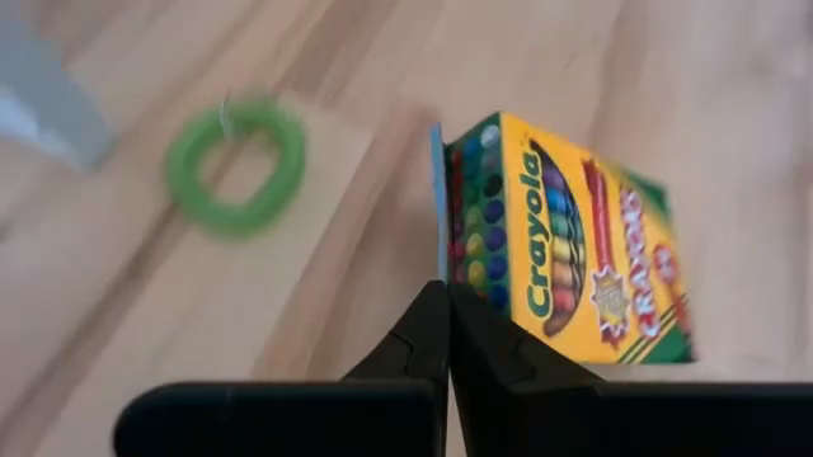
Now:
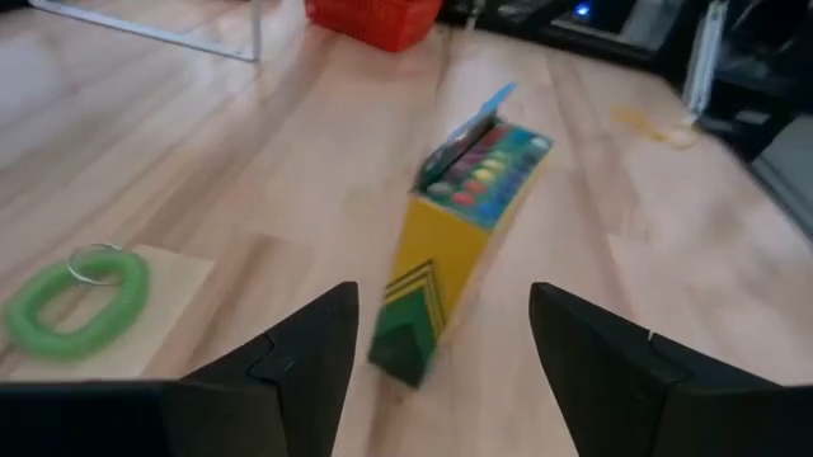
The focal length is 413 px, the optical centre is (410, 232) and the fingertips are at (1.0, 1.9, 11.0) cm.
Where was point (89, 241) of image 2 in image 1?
[232, 78]
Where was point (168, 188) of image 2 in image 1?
[313, 8]
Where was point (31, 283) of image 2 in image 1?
[183, 134]
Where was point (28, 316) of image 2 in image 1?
[187, 176]
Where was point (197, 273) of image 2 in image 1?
[355, 147]
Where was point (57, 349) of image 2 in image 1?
[224, 224]
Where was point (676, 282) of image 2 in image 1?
out of view
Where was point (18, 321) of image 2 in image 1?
[177, 180]
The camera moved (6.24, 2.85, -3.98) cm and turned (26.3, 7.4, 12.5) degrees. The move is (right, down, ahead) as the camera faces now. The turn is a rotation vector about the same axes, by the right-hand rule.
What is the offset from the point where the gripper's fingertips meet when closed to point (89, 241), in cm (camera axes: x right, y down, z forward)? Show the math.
In image 1: (232, 78)
Lens distortion: small
Corrected for the turn = (232, 78) rotated by (-26.3, -7.4, -12.5) degrees = (164, 318)
Disparity in y = 318 - 241 = 77 px
Pixels from centre = 318 - 232 = 86 px
Depth = (focal length * move down - pixels from centre * move ahead) / disparity = (413 * 2.85 - 86 * (-3.98)) / 77 = (1177.05 - (-342.28)) / 77 = 1519.33 / 77 = 19.7 cm
Right of the camera ≈ -15.5 cm
Down from the camera ≈ 0.5 cm
From the fingertips = (right, down, depth) - fingertips = (-15.5, 0.5, 19.7) - (1.0, 1.9, 11.0) = (-16.5, -1.4, 8.7) cm
Between the fingers? no
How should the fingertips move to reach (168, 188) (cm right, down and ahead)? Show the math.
In image 1: (313, 8)
Lens distortion: small
Corrected for the turn = (313, 8) rotated by (-26.3, -7.4, -12.5) degrees = (245, 240)
Disparity in x = 245 - 168 = 77 px
Pixels from centre = 245 - 410 = -165 px
Depth = (focal length * move right - pixels from centre * move ahead) / disparity = (413 * 6.24 - (-165) * (-3.98)) / 77 = (2577.12 - 656.7) / 77 = 1920.42 / 77 = 24.9 cm
Right of the camera = (x - centre x) * depth / focal length = (168 - 410) * 24.9 / 413 = -14.6 cm
Down from the camera = (y - centre y) * depth / focal length = (188 - 232) * 24.9 / 413 = -2.7 cm
From the fingertips = (right, down, depth) - fingertips = (-14.6, -2.7, 24.9) - (1.0, 1.9, 11.0) = (-15.6, -4.6, 13.9) cm
Between the fingers? no
